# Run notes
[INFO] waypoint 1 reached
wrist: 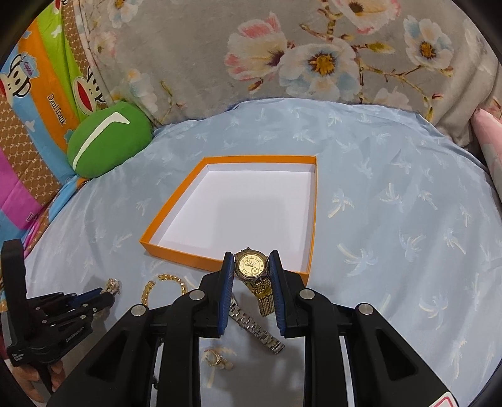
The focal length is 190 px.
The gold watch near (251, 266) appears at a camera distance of 11.8 cm.
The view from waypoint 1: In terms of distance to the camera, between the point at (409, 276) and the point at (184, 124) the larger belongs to the point at (184, 124).
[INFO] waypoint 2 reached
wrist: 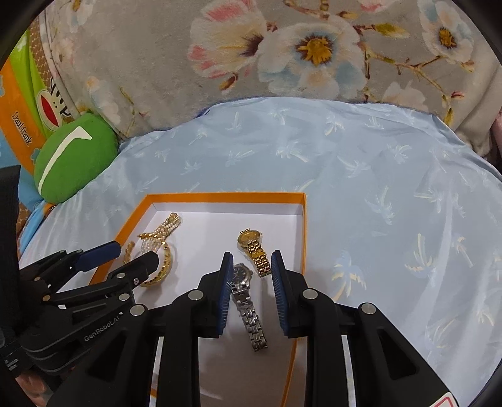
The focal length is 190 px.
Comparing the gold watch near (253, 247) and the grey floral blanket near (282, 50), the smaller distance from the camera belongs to the gold watch.
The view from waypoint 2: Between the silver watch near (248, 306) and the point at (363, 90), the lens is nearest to the silver watch near (248, 306).
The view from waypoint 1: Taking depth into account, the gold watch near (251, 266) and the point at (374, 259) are 15.3 cm apart.
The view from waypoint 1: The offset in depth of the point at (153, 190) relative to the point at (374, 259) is 18.4 cm.
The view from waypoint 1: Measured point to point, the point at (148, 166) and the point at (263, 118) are 32.7 cm apart.
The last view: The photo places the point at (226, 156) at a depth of 32.5 cm.
